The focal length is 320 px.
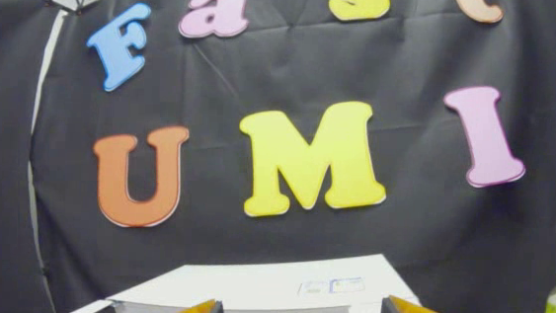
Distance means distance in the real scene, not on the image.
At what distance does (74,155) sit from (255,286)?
70.0cm

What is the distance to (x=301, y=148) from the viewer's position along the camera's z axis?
76.8cm

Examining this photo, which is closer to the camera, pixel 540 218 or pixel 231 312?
pixel 231 312

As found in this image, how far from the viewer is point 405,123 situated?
28.86 inches

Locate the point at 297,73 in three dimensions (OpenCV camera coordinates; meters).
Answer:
(0.051, -0.252, 0.817)

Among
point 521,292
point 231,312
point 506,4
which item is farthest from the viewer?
point 506,4

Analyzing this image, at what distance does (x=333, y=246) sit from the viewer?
0.703 m

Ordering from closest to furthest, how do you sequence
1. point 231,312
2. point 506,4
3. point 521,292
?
point 231,312
point 521,292
point 506,4

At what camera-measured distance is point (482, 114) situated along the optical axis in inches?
26.98

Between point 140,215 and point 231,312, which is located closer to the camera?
point 231,312

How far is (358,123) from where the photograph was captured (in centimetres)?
75.6

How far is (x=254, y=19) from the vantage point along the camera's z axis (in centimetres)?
87.1

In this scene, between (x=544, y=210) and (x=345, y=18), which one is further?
(x=345, y=18)

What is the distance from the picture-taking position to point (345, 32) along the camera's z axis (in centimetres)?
81.5

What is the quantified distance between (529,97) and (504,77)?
0.325ft

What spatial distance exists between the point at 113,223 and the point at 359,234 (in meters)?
0.637

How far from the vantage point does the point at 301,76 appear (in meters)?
0.813

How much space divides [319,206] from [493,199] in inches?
17.31

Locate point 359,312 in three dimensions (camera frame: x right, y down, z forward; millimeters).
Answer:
(89, 193, 298)

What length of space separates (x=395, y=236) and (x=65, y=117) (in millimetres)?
1007

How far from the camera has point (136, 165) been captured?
78.4 cm

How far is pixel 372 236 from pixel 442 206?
187mm

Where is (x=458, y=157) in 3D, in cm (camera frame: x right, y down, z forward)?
(43.9, -0.4, 68.1)
